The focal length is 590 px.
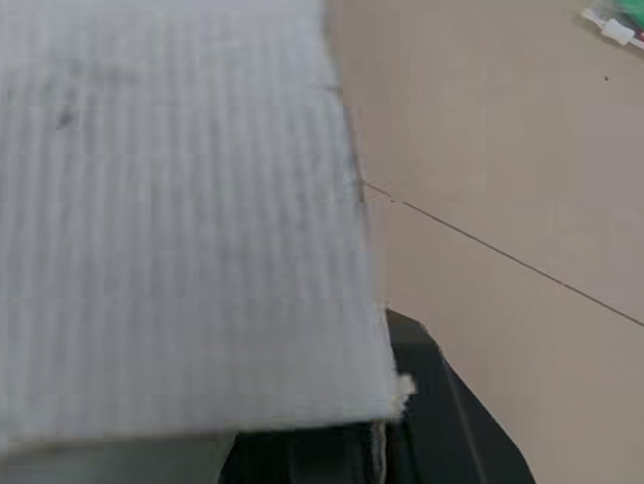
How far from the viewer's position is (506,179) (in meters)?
0.20

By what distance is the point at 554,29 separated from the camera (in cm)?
25.2

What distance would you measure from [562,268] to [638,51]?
5.11 inches

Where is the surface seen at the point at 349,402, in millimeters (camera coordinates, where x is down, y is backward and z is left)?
(17, -61, -3)

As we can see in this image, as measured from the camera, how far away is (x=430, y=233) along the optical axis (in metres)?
0.18

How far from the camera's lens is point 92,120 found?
0.06 metres

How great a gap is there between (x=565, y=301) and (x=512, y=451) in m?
0.12

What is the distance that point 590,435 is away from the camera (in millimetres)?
152

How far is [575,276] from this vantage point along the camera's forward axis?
0.18m

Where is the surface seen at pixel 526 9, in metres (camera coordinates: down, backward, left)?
(-0.097, -0.255, -0.085)

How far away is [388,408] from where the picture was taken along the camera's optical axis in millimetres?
62

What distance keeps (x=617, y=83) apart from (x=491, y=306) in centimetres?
12.9

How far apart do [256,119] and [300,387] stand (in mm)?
29

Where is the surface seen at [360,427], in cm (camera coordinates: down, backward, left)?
(2.0, -6.2, -0.4)

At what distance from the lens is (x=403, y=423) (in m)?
0.06

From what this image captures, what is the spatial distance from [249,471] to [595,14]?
0.869ft

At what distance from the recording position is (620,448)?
152 millimetres
